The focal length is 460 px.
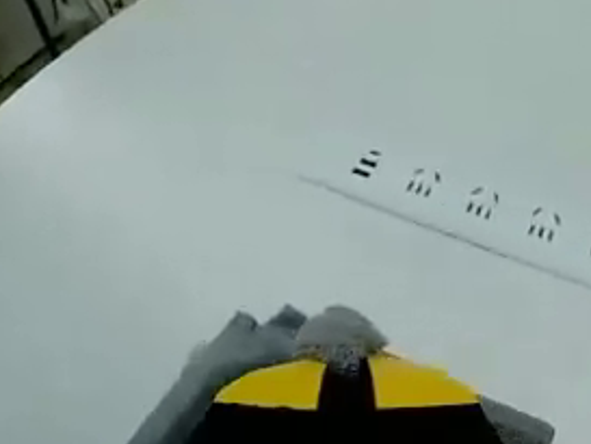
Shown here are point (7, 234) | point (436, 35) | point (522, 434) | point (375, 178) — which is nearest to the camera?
point (522, 434)

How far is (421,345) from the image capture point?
23.1 centimetres

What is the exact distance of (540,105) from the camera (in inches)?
12.37

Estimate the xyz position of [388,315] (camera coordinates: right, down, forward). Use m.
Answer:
(0.050, 0.052, 0.246)

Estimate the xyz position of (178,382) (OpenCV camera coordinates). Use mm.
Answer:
(-65, 90, 238)

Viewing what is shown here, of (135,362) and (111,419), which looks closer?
(111,419)

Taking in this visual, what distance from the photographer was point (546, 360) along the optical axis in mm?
207

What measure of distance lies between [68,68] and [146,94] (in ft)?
0.604

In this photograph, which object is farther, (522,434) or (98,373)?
(98,373)

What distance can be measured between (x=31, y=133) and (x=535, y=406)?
517 millimetres

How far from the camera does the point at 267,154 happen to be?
1.127ft

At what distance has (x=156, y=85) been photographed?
0.442 meters

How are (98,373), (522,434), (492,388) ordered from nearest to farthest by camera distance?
(522,434) → (492,388) → (98,373)

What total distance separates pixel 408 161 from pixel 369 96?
8.1 centimetres

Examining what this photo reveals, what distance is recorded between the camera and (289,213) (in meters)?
0.305

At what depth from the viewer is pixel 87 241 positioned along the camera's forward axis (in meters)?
0.328

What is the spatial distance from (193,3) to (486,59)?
393mm

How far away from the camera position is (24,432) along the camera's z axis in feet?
0.782

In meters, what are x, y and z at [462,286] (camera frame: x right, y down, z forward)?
(0.092, 0.038, 0.245)

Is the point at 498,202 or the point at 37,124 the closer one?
the point at 498,202

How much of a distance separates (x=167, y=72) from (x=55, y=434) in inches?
14.20

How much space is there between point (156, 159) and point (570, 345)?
1.077 ft

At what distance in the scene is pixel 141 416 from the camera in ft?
0.774
